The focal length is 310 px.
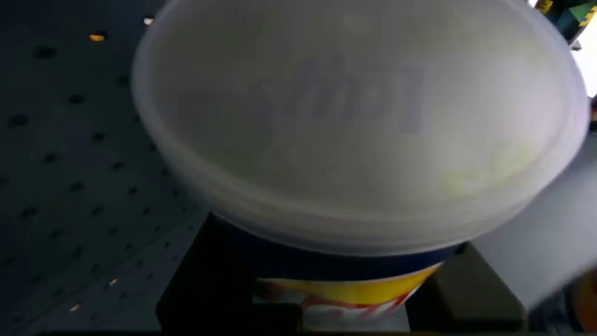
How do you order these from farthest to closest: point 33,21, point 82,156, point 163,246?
1. point 163,246
2. point 82,156
3. point 33,21

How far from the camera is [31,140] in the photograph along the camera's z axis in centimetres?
16.9

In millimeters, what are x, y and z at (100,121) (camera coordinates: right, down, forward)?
(-125, -33, 189)

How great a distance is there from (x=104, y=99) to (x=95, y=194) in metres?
0.068

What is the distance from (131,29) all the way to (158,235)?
0.166 meters

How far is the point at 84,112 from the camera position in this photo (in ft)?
0.593

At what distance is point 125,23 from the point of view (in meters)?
0.176

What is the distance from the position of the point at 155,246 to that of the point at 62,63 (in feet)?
0.537

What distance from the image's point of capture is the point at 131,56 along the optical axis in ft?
0.612

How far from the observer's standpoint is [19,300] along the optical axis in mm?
204

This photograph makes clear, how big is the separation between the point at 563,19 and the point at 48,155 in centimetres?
51.6

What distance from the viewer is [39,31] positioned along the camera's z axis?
152 millimetres

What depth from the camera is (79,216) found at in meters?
0.207

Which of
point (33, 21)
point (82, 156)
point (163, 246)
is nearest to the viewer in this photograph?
point (33, 21)

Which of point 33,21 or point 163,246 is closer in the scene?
point 33,21

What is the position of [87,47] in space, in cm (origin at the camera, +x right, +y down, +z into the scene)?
(-11.9, -7.1, 16.8)

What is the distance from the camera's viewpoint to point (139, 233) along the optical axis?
24.9 centimetres

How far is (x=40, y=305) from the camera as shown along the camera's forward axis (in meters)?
0.217

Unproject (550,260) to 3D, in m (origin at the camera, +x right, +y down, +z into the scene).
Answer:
(0.233, 0.080, 0.279)

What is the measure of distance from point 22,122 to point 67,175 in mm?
40

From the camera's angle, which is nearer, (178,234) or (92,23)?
(92,23)

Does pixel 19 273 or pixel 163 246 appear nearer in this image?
pixel 19 273
